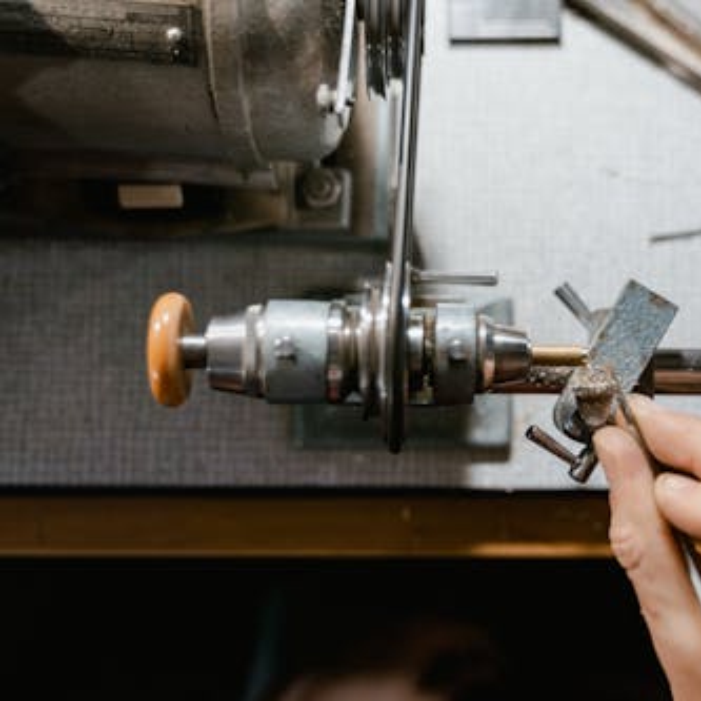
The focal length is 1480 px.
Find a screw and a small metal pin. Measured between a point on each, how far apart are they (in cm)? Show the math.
Screw: pixel (565, 455), depth ~ 58.3 cm
Small metal pin: pixel (453, 278), depth ~ 61.2 cm
Difference in the image plane ~ 8.4 cm
Depth difference = 61.2 - 58.3 = 2.9 cm
Straight-line distance = sqrt(difference in the image plane**2 + depth difference**2) = sqrt(8.4**2 + 2.9**2) = 8.9 cm
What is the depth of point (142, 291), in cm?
73.5
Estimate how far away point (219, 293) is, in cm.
73.6
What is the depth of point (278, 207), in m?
0.717
